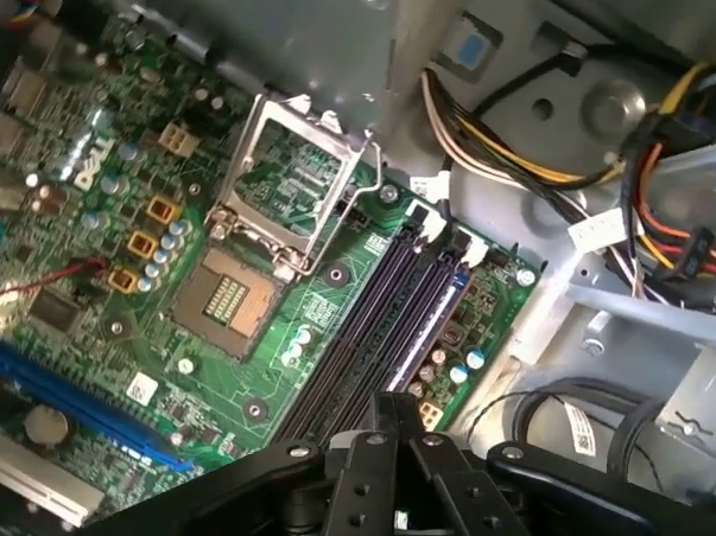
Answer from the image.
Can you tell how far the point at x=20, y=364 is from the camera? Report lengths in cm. 21.4 centimeters
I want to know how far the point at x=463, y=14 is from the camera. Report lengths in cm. 21.5 centimeters
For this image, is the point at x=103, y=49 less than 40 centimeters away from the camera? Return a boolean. true
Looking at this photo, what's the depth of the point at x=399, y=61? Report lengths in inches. 4.6 inches
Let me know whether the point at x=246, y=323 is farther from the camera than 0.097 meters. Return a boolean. true
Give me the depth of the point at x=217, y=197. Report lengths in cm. 20.3 centimeters
